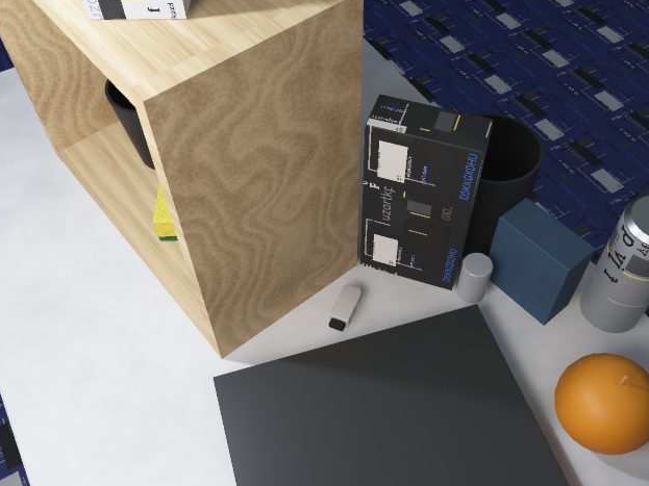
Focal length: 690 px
In this image, the depth of the point at (130, 128) is roughly 67 centimeters.
The estimated depth of the cylinder located at (474, 277) from the camera is 61 centimeters.
From where the picture was taken, the plug located at (345, 307) is about 62 centimeters away.
The box located at (420, 187) appears at a camera distance of 55 centimeters.
